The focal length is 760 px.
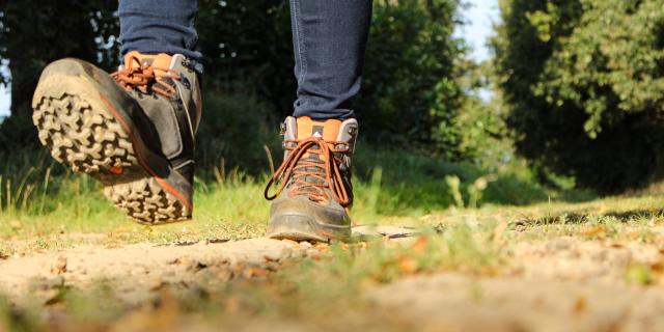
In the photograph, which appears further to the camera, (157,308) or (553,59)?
(553,59)

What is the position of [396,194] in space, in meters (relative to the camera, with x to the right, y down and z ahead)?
(0.63, 0.28, 7.36)

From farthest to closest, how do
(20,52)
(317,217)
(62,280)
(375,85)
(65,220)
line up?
(375,85) > (20,52) > (65,220) > (317,217) > (62,280)

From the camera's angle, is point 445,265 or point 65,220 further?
point 65,220

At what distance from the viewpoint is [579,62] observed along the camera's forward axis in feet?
40.5

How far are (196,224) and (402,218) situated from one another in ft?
7.82

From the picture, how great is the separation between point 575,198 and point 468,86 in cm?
347

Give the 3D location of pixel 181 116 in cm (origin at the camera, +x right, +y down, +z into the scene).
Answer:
(-49, -16, 247)

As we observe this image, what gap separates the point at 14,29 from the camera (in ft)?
24.3

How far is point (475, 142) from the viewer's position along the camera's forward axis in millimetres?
14328

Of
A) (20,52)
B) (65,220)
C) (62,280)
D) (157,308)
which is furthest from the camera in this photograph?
(20,52)

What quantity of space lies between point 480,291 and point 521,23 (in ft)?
47.2

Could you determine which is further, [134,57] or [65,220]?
[65,220]

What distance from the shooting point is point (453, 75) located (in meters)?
15.6

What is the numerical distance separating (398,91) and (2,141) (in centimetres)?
612

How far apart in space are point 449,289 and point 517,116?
1452cm

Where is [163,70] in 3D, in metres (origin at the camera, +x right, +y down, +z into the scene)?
(-0.55, -0.31, 2.48)

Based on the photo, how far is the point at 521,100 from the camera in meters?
15.2

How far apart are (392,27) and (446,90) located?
1805mm

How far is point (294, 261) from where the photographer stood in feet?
5.97

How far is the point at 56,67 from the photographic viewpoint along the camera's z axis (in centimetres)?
220

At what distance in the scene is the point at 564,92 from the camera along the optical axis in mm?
12758

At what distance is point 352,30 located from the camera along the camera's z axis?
2.45 m
